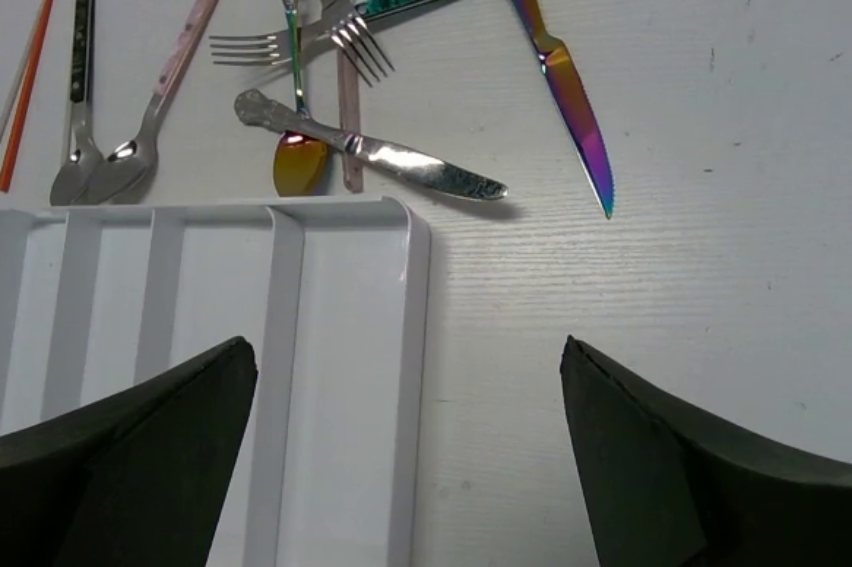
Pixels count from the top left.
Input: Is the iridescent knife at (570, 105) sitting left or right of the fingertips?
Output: Right
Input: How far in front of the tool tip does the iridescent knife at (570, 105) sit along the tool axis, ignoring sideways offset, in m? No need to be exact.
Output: 0.23 m
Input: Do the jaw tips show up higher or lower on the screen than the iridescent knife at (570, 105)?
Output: Lower
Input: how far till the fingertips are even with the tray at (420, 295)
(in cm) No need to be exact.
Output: 14 cm
